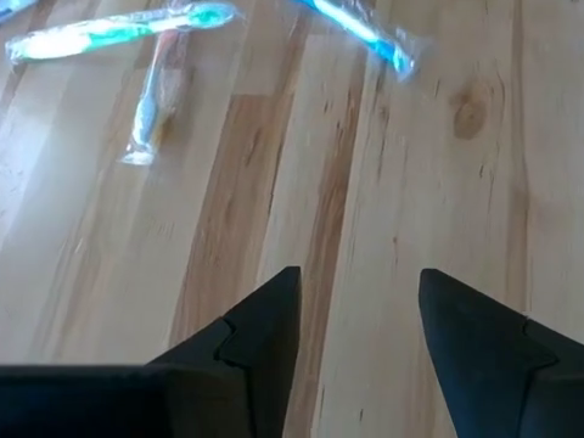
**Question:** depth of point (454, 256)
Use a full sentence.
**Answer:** Point (454, 256) lies at roughly 20.6 centimeters from the camera.

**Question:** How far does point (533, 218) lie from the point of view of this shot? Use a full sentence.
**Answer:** From the look of it, point (533, 218) is 20.1 centimeters from the camera.

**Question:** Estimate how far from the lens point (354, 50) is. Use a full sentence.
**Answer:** The depth of point (354, 50) is 26.2 centimeters.

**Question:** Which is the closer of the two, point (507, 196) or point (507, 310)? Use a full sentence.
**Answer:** For point (507, 196) versus point (507, 310), closer to the camera is point (507, 310).

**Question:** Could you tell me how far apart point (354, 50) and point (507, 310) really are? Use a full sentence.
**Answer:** As the crow flies, point (354, 50) to point (507, 310) is 23.0 centimeters.

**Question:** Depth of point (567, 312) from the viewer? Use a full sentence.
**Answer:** In camera coordinates, point (567, 312) has a depth of 18.4 centimeters.

